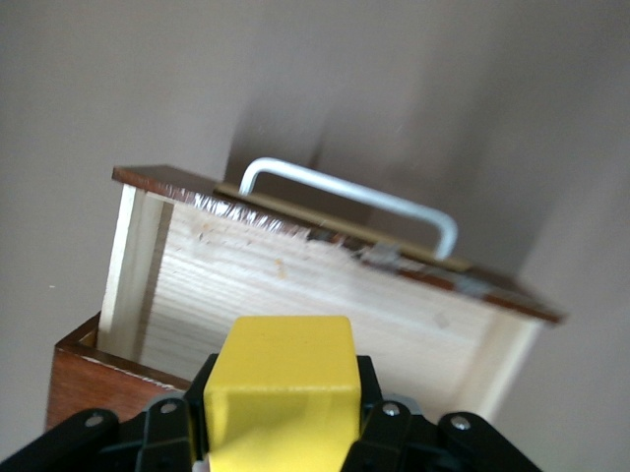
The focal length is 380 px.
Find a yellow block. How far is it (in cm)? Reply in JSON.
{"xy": [283, 390], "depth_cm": 12.2}
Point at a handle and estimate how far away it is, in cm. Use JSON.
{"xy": [289, 171], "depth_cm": 28.7}
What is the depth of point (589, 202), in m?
0.408
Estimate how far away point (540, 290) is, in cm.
44.1
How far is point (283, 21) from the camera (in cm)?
38.9
